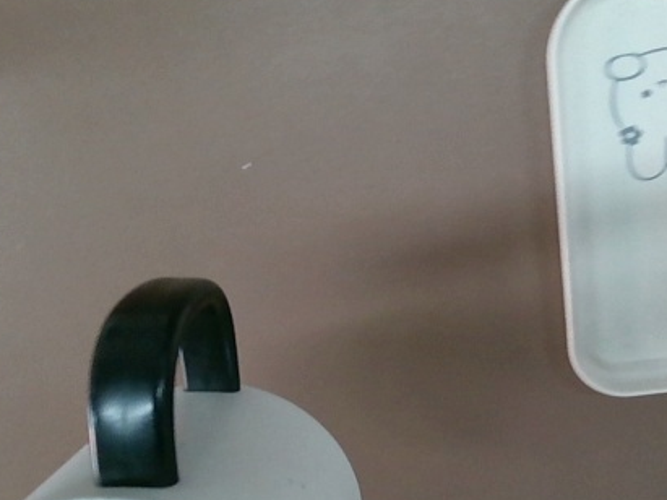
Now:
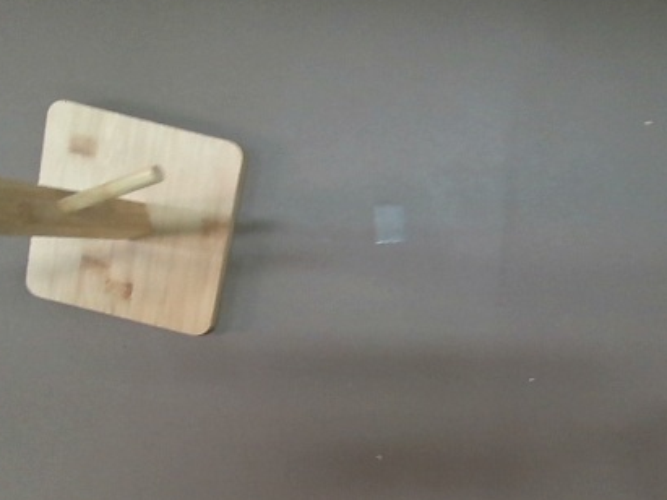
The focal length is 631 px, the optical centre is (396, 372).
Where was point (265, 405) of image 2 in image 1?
out of view
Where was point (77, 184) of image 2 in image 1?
out of view
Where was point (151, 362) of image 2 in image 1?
out of view
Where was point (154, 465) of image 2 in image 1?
out of view
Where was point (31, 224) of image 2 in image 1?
out of view
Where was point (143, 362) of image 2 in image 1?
out of view
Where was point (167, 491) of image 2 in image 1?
out of view
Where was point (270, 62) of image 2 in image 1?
out of view
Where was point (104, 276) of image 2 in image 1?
out of view
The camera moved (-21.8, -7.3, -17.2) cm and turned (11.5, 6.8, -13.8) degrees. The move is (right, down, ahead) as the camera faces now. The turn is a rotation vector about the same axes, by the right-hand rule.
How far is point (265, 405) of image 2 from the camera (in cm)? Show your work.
Match in image 1: out of view, so can't triangulate
Depth by eye ~ 54.5 cm
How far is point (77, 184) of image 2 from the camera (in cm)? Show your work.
Match in image 1: out of view, so can't triangulate
Depth by eye ~ 51.2 cm
